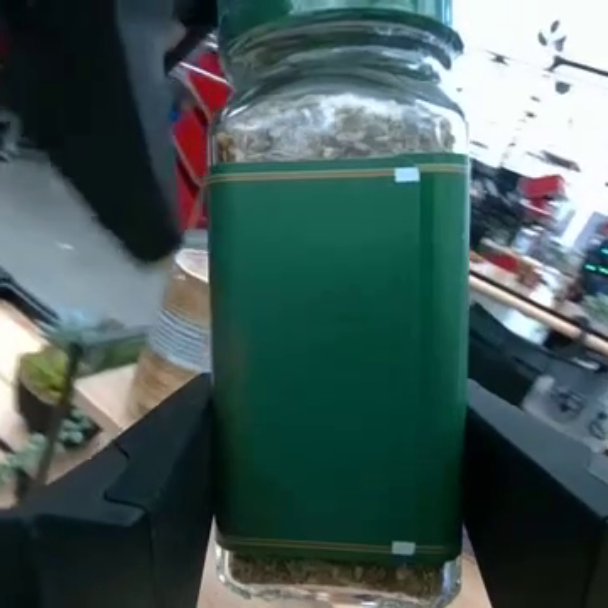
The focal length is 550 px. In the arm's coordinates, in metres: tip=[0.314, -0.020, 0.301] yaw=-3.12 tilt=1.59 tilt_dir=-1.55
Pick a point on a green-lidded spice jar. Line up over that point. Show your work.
Green-lidded spice jar: pixel (342, 304)
Where the gripper would land: (335, 399)
Offset right in the picture ~ -0.009 m
Offset up in the picture ~ -0.019 m (measured parallel to the ground, though from here the point appears above the landing spot)
Picture right, in the arm's axes = (cos(yaw), sin(yaw)) = (cos(-3.12), sin(-3.12)) = (-1.000, -0.022)
Picture up, in the arm's axes = (-sin(yaw), cos(yaw)) = (0.022, -1.000)
Move = offset right * picture right + offset up * picture up = -0.009 * (-1.000, -0.022) + (-0.019) * (0.022, -1.000) = (0.009, 0.019) m
Target = tip + move = (0.314, -0.020) + (0.009, 0.019) = (0.323, -0.001) m
Length of the move = sqrt(0.009**2 + 0.019**2) = 0.021 m
Already lined up (within 0.02 m)? 0.021 >= 0.02, so no
